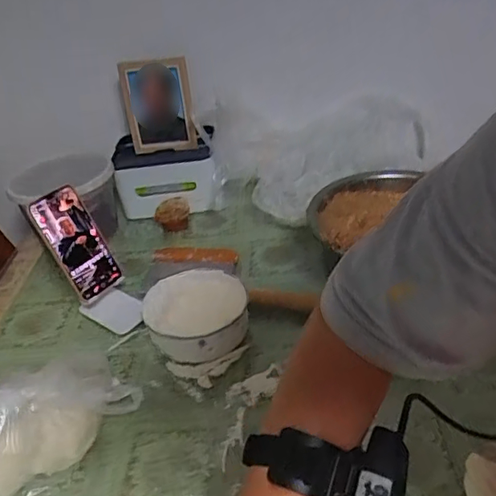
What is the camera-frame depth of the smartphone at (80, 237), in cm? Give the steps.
Opposite edges: (45, 195), (106, 291)
Actual size across the view: about 16.6 cm
Size in pixels = sqrt((106 - 45)^2 + (291 - 195)^2) = 114 px
Focal length: about 520 px
Distance = focal length * actual size / size in pixels = 520 * 16.6 / 114 = 75.7 cm
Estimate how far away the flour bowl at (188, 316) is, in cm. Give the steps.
Opposite edges: (142, 316), (248, 316)
Actual size across the view: about 14.8 cm
Size in pixels = 248 - 142 = 106 px
Distance = focal length * actual size / size in pixels = 520 * 14.8 / 106 = 72.6 cm
